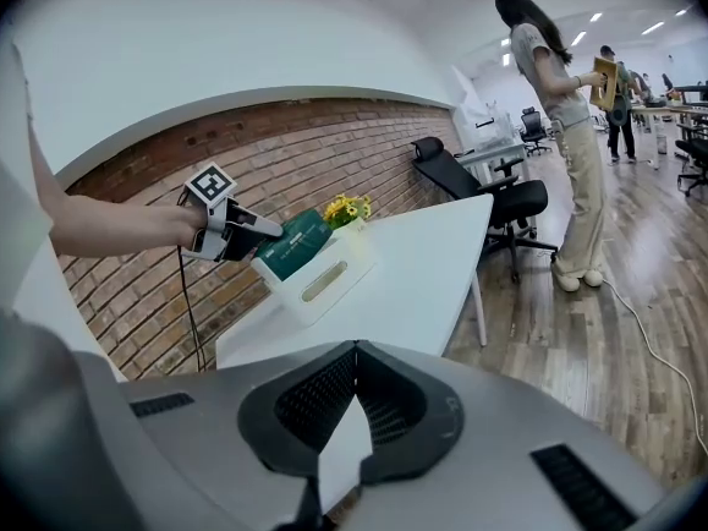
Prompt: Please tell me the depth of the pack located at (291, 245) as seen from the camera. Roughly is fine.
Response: 33 cm

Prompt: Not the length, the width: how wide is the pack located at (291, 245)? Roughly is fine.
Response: 7 cm

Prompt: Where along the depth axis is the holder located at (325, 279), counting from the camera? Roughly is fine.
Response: 36 cm

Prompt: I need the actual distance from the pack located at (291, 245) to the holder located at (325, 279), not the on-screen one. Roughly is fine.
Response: 9 cm

